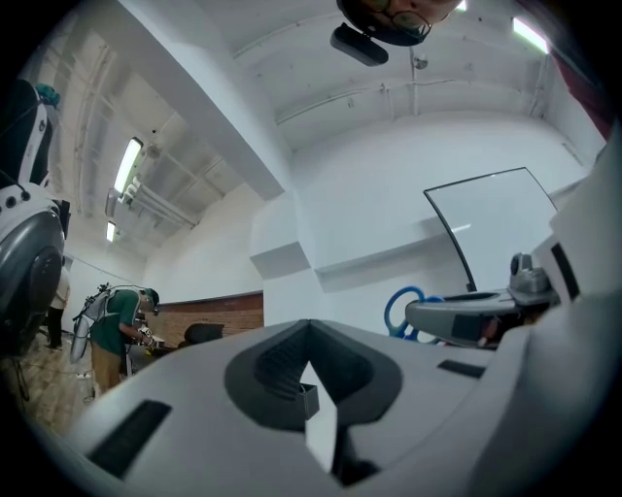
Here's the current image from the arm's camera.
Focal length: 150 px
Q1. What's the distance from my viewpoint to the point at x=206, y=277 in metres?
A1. ~1.49 metres

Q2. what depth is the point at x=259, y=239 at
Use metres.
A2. ~1.04 metres

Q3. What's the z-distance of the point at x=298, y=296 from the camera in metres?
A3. ~0.91 metres

